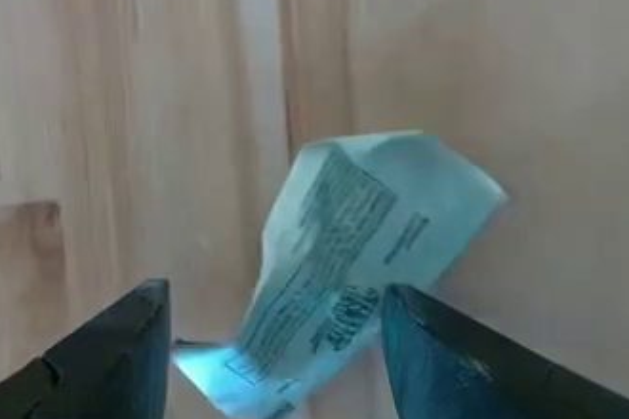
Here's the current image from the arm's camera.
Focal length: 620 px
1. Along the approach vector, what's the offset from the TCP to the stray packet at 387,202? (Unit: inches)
Looks like 0.4 in.
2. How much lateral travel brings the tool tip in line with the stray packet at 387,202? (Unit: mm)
I'd say 19 mm to the right.
